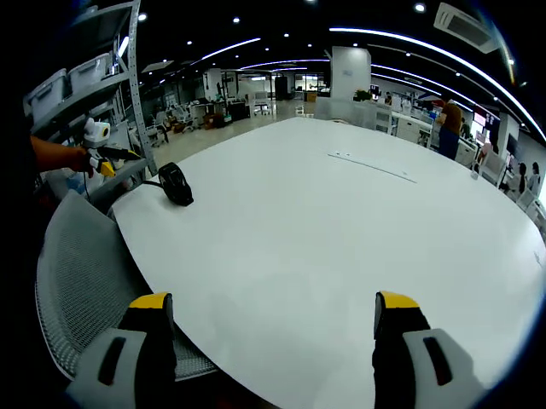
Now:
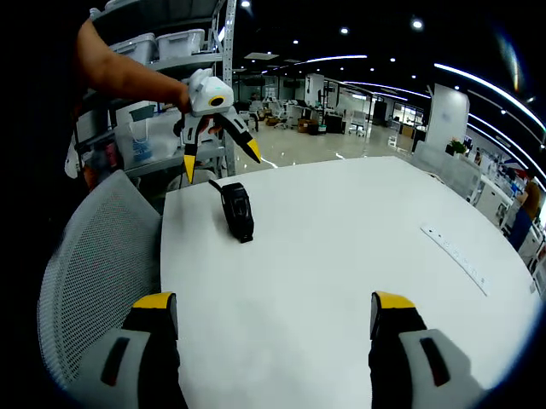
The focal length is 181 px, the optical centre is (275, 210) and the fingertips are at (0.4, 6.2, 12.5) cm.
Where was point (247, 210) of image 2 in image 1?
[183, 178]
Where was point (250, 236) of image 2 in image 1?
[191, 198]
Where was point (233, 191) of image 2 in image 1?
[168, 168]
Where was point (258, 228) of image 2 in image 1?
[195, 194]
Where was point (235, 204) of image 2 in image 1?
[172, 175]
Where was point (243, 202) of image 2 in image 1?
[178, 172]
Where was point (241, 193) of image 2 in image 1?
[174, 167]
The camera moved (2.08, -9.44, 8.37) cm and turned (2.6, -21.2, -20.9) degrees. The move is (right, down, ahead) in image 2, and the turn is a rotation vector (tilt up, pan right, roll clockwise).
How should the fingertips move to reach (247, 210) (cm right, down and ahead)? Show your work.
Same point in image 1: (183, 178)
Lens distortion: too large to triangulate
Depth by eye ≈ 32.0 cm
Right of the camera = (x - centre x) · depth / focal length = (247 - 275) · 32.0 / 181 = -5.0 cm
Down from the camera = (y - centre y) · depth / focal length = (210 - 210) · 32.0 / 181 = 0.0 cm
From the fingertips = (right, down, depth) - fingertips = (-5.0, 0.0, 32.0) - (0.4, 6.2, 12.5) = (-5.4, -6.2, 19.5) cm
Would the fingertips close on that exact spot? no
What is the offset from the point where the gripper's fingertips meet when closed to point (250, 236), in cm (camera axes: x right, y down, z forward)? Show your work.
Same point in image 1: (191, 198)
Lens distortion: too large to triangulate
Depth by eye ≈ 32.8 cm
Right of the camera ≈ -4.7 cm
Down from the camera ≈ 4.8 cm
From the fingertips = (right, down, depth) - fingertips = (-4.7, 4.8, 32.8) - (0.4, 6.2, 12.5) = (-5.1, -1.4, 20.3) cm
Would the fingertips close on that exact spot? no
